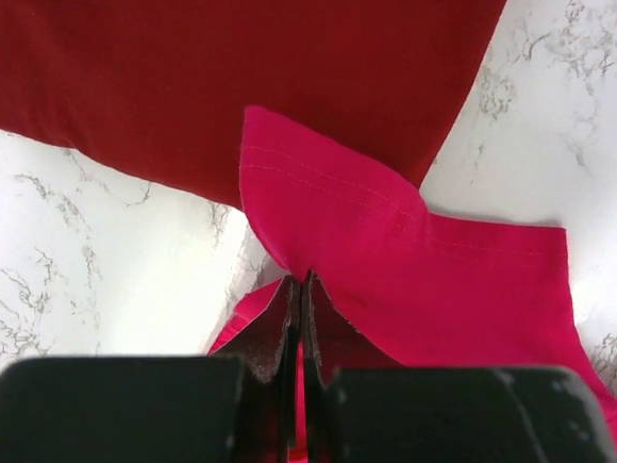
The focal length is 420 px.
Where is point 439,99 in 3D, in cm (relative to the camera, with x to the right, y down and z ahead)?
(5.9, -6.0, 18.8)

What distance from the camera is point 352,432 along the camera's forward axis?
0.103ft

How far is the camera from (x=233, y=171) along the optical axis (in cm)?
19.8

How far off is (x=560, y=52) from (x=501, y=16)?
3.3 centimetres

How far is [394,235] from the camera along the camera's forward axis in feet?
0.654

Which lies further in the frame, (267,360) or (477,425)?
(267,360)

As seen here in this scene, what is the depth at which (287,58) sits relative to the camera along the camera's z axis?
18.5 centimetres

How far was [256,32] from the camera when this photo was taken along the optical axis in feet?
0.600

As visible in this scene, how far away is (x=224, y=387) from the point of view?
0.034 metres

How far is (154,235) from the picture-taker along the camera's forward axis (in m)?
0.233

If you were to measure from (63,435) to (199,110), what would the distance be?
18.1 centimetres

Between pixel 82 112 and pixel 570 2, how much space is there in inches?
9.13

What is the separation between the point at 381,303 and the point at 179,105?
14.0 centimetres

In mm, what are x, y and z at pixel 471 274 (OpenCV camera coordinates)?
(86, 22, 219)

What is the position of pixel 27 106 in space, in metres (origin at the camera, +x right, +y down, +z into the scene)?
(-0.131, -0.058, 0.192)

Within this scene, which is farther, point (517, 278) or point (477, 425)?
point (517, 278)

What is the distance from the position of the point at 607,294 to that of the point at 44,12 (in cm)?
31.2

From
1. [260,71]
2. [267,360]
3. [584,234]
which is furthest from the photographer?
[584,234]

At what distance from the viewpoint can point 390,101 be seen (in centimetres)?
18.9

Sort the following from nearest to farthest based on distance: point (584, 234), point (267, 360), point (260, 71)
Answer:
point (267, 360)
point (260, 71)
point (584, 234)

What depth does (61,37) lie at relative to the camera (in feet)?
0.606

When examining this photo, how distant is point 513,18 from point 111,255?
0.242 meters
